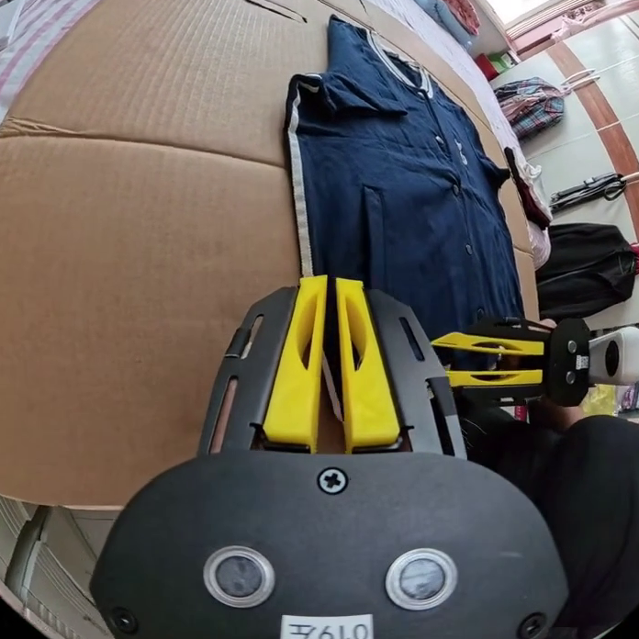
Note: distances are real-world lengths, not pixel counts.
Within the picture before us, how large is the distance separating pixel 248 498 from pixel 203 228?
231 millimetres

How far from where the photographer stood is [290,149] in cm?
26.5

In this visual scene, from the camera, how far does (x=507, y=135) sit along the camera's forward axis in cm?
126.6

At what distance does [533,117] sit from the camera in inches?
63.93

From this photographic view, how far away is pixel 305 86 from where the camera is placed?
0.839 feet

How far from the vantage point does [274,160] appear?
0.264 metres

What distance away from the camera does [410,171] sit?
39.4 cm

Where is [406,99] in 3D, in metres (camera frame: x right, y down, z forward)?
(0.205, -0.505, 0.439)

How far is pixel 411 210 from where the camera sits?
375 millimetres

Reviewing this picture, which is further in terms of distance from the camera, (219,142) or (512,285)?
(512,285)

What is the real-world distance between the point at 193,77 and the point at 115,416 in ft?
1.245

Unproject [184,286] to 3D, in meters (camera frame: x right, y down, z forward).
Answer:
(-0.120, -0.026, 0.210)

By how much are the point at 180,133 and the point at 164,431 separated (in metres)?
0.292

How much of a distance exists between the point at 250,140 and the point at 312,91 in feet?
0.429

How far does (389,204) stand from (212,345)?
0.303 meters

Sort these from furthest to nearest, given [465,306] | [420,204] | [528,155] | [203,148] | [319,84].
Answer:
[528,155] > [465,306] > [420,204] > [319,84] > [203,148]

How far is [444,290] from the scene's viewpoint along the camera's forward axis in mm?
410

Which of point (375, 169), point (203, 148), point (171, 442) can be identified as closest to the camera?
point (171, 442)

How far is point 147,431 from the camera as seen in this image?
18.4 centimetres

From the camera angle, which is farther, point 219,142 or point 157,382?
point 219,142

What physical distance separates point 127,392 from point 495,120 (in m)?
2.185

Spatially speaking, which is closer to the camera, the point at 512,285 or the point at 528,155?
the point at 512,285

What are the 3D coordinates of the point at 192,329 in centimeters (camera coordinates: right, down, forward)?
(-11.1, 1.1, 21.3)
